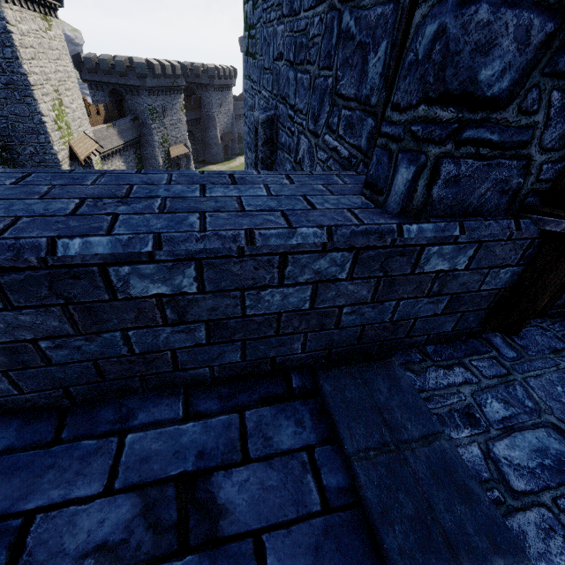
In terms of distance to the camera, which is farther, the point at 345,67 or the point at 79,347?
the point at 345,67

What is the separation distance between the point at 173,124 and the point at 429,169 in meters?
56.1

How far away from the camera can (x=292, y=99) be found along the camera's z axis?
3.67 meters

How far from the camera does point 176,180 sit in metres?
1.70

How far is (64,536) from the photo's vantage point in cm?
117

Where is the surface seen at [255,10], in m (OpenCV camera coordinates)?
(-0.51, -5.20, 5.39)

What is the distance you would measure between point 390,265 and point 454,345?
3.63ft

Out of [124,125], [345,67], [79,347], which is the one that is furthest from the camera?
[124,125]

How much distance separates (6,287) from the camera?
111 cm

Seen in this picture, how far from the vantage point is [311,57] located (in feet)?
9.71

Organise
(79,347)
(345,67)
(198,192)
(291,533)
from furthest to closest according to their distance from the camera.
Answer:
1. (345,67)
2. (198,192)
3. (79,347)
4. (291,533)

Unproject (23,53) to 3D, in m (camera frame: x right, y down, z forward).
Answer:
(-17.10, -15.12, 18.64)

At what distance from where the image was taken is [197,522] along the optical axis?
4.08ft

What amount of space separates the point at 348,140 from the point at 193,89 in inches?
2740

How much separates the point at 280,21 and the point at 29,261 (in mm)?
4630

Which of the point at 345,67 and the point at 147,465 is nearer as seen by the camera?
the point at 147,465

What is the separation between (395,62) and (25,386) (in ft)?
8.13

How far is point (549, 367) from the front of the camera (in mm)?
2035

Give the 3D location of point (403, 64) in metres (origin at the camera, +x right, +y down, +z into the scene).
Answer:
(0.58, -1.05, 1.35)

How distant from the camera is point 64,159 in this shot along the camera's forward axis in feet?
75.3

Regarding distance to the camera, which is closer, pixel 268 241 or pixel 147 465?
pixel 268 241

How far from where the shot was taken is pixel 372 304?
1.68 m

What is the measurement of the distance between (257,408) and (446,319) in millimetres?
1401
